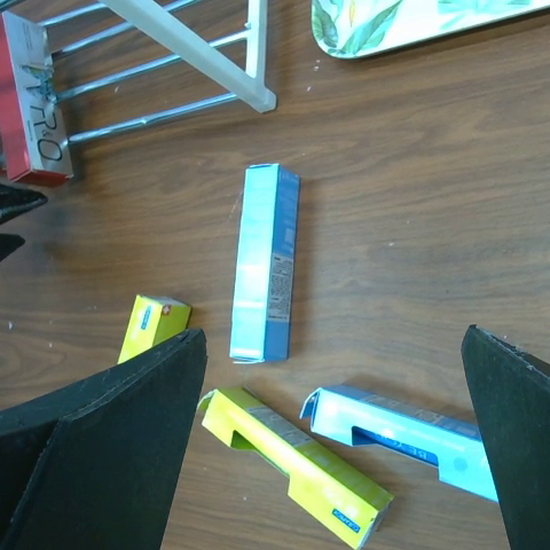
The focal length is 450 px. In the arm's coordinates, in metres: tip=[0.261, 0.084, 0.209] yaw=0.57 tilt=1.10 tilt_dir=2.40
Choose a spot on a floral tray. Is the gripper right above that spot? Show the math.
Floral tray: pixel (352, 29)
Where the gripper would land: (457, 347)
Offset right in the image ≈ -0.073 m
Offset up in the image ≈ 0.271 m
Image right, in the arm's axes = (cos(yaw), sin(yaw)) = (cos(0.57), sin(0.57)) = (0.842, 0.540)
Image up, in the arm's axes = (-sin(yaw), cos(yaw)) = (-0.540, 0.842)
Move = offset right * image right + offset up * image up = -0.073 * (0.842, 0.540) + 0.271 * (-0.540, 0.842) = (-0.208, 0.189) m
New position = tip + move = (0.261, 0.084) + (-0.208, 0.189) = (0.053, 0.273) m
Length of the move = sqrt((-0.208)^2 + 0.189^2) = 0.281 m
Lined up (within 0.02 m)? 0.281 >= 0.02, so no
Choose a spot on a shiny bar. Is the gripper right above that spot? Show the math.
Shiny bar: pixel (158, 117)
Where the gripper would land: (457, 347)
Offset right in the image ≈ -0.284 m
Offset up in the image ≈ 0.235 m
Image right, in the arm's axes = (cos(yaw), sin(yaw)) = (cos(0.57), sin(0.57)) = (0.842, 0.540)
Image up, in the arm's axes = (-sin(yaw), cos(yaw)) = (-0.540, 0.842)
Move = offset right * image right + offset up * image up = -0.284 * (0.842, 0.540) + 0.235 * (-0.540, 0.842) = (-0.366, 0.045) m
New position = tip + move = (0.261, 0.084) + (-0.366, 0.045) = (-0.105, 0.129) m
Length of the move = sqrt((-0.366)^2 + 0.045^2) = 0.369 m
Lined up (within 0.02 m)? 0.369 >= 0.02, so no
